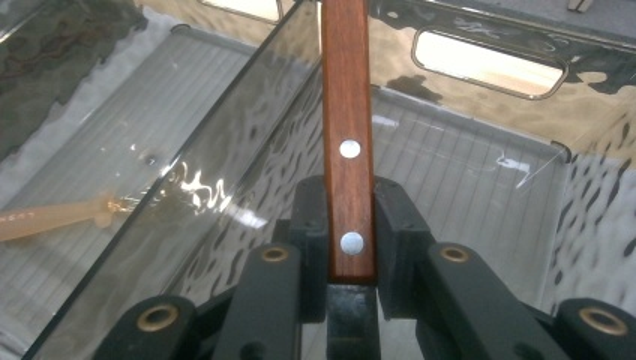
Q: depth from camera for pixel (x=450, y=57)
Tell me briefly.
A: Around 202 millimetres.
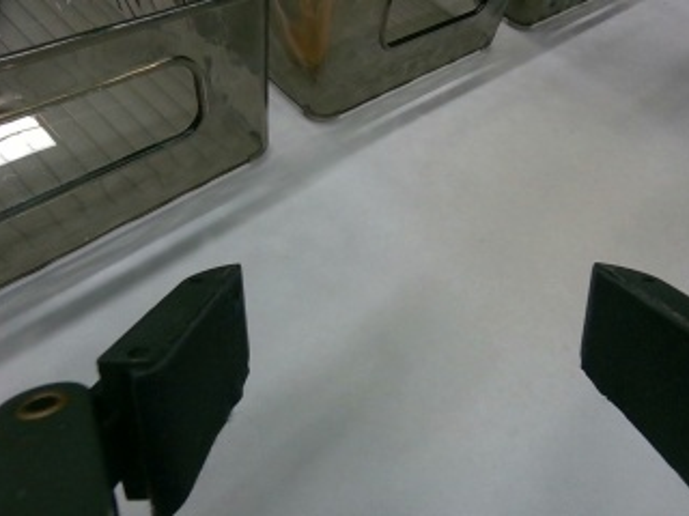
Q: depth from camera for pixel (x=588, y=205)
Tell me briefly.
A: Around 224 millimetres.
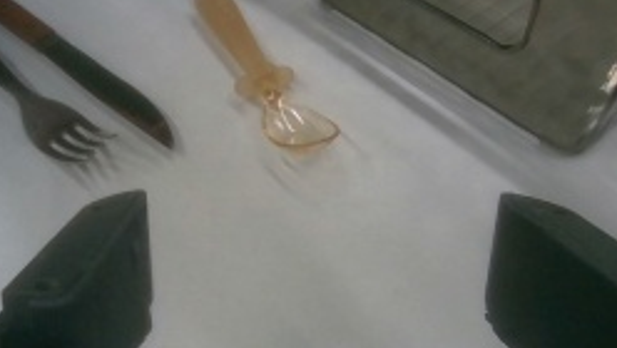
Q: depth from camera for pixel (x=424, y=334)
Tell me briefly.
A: Around 173 millimetres.
